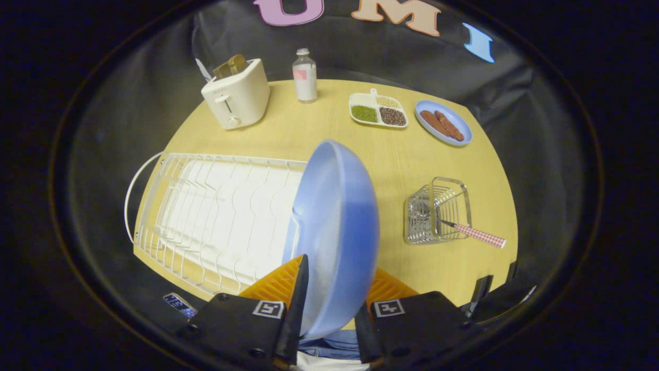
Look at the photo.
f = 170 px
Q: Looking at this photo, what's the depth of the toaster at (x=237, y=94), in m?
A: It's roughly 0.308 m from the lens.
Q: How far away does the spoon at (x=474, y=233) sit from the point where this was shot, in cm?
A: The depth is 16.5 cm.
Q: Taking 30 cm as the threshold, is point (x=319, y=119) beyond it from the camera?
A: yep
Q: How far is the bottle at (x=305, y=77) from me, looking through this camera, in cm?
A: 37.0 cm or so.
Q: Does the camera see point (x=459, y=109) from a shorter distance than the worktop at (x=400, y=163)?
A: nope
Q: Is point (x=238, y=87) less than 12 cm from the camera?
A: nope
